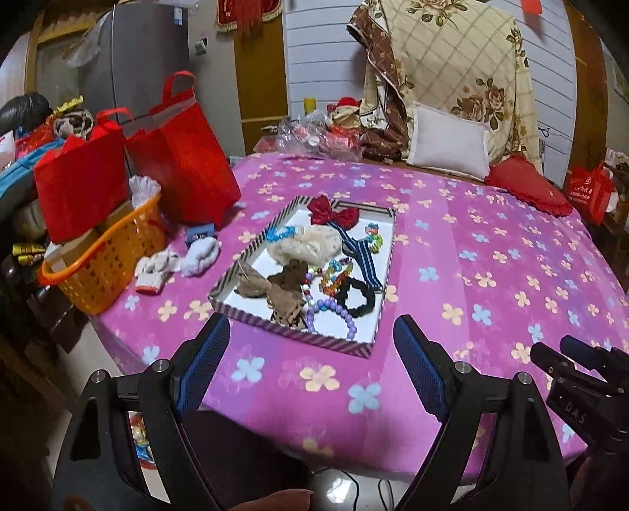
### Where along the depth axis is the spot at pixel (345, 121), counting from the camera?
106.3 cm

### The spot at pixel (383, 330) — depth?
29.9 cm

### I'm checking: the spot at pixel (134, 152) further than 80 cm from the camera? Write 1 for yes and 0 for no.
0

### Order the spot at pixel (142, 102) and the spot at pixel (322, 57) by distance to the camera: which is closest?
the spot at pixel (142, 102)

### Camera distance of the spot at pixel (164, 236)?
47.3 cm

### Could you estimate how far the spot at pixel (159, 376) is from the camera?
6.5 cm

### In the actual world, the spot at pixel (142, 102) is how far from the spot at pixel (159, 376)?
136.0 cm

